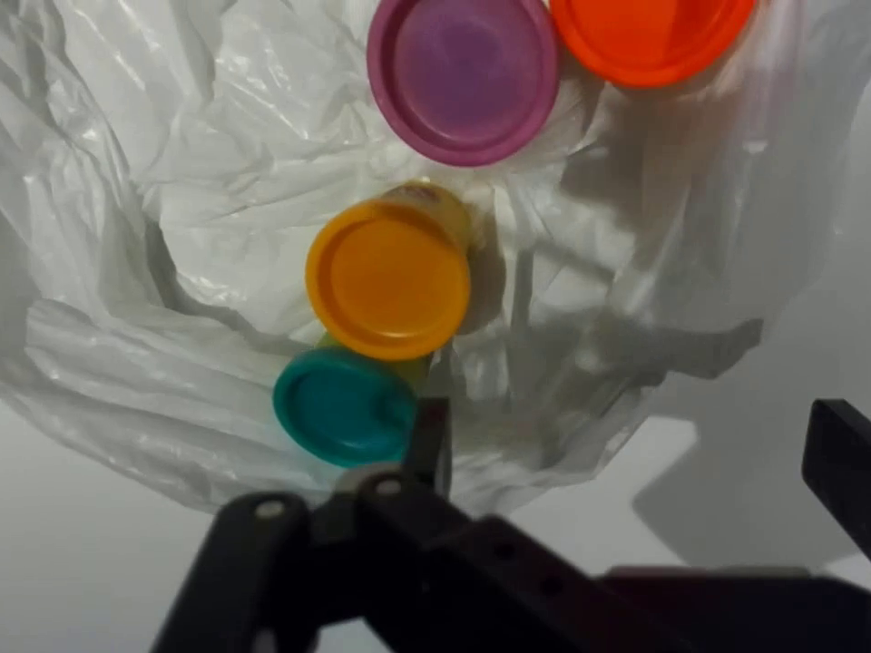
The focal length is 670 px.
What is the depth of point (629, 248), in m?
0.239
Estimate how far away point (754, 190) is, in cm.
16.1
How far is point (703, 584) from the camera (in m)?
0.094
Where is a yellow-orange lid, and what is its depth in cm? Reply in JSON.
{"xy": [392, 280], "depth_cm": 20.6}
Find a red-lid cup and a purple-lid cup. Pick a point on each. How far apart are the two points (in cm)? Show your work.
Red-lid cup: pixel (653, 35), depth ≈ 16.8 cm
Purple-lid cup: pixel (464, 76), depth ≈ 17.6 cm
Offset in the image plane ≈ 4.9 cm
Depth offset = 17.6 - 16.8 = 0.8 cm
Total distance = √(offset in the image plane² + depth offset²) = √(4.9² + 0.8²) = 5.0 cm
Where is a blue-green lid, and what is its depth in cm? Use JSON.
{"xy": [337, 409], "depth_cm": 22.4}
